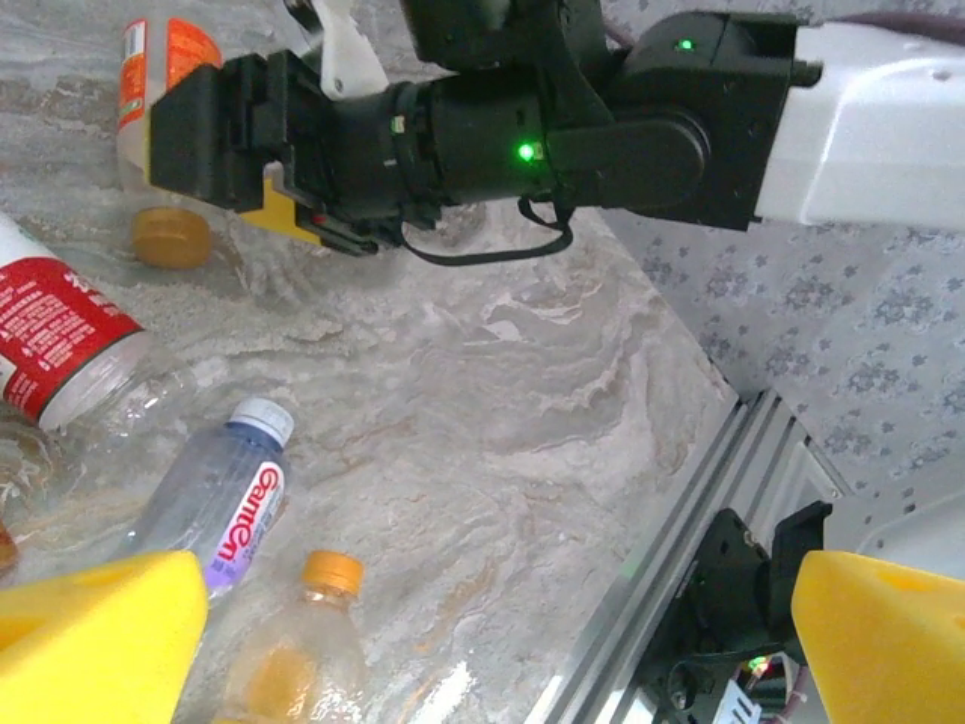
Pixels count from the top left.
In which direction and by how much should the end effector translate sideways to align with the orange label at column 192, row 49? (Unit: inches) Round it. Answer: 7 in to the left
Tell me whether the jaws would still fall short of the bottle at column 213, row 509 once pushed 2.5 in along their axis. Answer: yes
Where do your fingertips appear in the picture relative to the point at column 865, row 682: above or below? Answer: above
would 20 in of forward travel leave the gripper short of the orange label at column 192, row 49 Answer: no
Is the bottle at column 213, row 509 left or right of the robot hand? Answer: left
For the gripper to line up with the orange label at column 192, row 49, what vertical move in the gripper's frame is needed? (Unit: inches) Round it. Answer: 4 in up
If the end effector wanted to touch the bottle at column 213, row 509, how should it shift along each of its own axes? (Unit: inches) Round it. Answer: 5 in to the left, then 4 in down, then 6 in forward
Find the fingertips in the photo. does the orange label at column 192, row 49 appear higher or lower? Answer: higher
